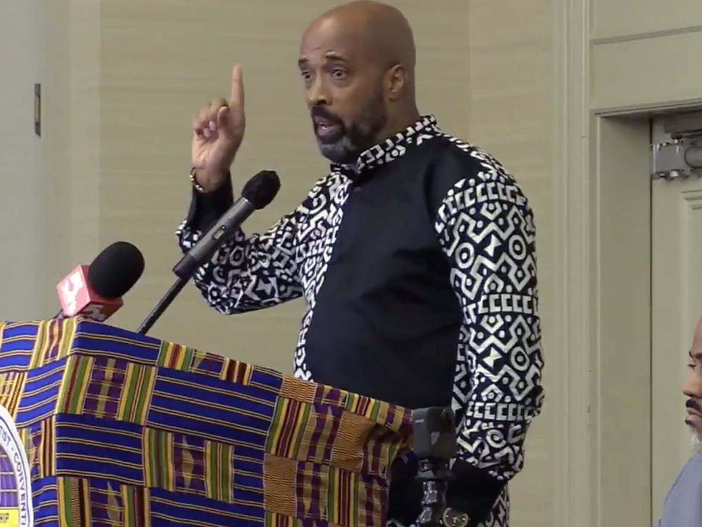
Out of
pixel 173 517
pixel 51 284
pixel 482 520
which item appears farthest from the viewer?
pixel 51 284

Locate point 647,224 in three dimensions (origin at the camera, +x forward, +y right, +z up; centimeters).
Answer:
(928, 75, 10)

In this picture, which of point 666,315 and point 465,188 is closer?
point 465,188

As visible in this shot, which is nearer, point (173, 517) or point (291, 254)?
point (173, 517)

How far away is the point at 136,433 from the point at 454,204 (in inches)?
45.6

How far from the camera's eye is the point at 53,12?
926 cm

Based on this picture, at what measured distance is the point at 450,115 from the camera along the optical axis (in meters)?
9.71

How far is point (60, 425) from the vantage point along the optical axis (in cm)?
379

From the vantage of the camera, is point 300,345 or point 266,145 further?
point 266,145

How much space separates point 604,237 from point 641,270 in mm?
157

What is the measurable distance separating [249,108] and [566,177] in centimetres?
82

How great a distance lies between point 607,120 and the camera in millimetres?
9222

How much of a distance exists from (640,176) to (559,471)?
2.54 feet

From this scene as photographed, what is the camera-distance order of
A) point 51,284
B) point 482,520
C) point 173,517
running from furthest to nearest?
point 51,284
point 482,520
point 173,517

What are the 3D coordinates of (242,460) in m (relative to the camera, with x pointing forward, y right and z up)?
(4.12, -0.12, -0.22)

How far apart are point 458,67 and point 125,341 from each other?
5887 millimetres

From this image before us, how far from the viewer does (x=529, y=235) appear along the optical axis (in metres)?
5.04

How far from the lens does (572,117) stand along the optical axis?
9.29 m

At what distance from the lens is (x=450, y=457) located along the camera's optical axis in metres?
4.14

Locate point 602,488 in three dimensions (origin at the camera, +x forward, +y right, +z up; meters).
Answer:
(9.06, 0.62, -0.56)

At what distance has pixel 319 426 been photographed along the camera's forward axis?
4.22 meters

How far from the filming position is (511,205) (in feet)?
16.4

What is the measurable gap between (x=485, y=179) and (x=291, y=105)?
4.31 m
